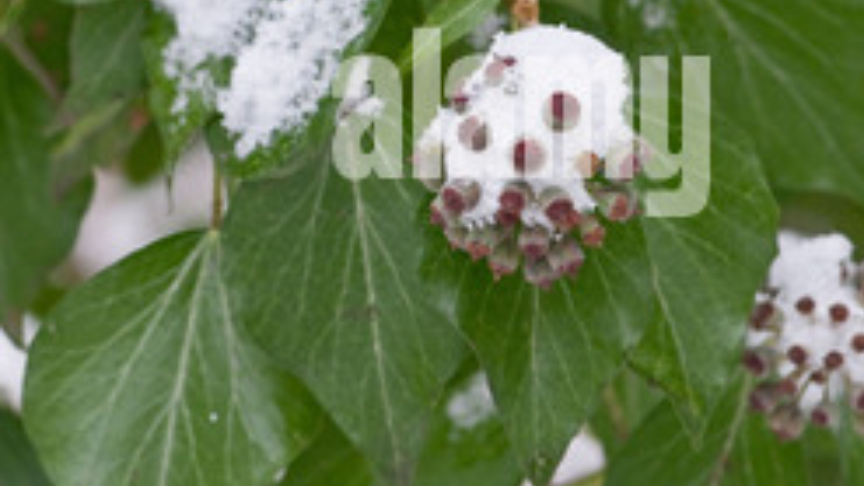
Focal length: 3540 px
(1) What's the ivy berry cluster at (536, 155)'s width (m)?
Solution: 0.040 meters
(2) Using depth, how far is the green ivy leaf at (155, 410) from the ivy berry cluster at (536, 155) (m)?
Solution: 0.122 meters
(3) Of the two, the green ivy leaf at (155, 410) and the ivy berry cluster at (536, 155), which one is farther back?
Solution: the green ivy leaf
